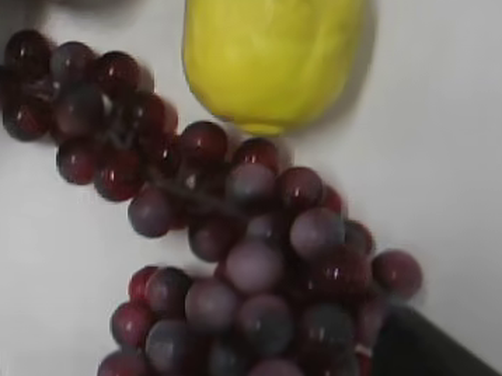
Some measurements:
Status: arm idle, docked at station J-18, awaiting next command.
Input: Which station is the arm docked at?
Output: Station J-18
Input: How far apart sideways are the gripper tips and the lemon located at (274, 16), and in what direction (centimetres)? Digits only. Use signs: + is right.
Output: 3.1
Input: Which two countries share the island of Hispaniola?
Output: Haiti and the Dominican Republic share the island of Hispaniola.
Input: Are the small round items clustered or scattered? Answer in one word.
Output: Clustered
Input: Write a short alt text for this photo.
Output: A bunch of dark red grapes lies on a pale surface beside a yellow lemon.
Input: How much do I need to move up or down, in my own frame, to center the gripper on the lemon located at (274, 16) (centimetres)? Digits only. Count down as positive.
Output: -4.3
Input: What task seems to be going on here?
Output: A gripper seems to be moving in close to pick up or handle some fruit.
